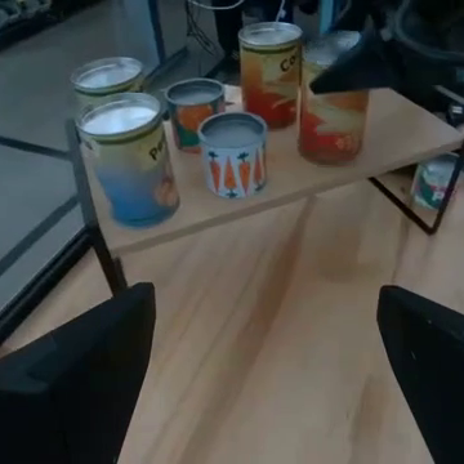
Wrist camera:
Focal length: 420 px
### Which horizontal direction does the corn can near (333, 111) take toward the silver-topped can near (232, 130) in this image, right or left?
left

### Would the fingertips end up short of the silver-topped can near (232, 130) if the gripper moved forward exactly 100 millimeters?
yes

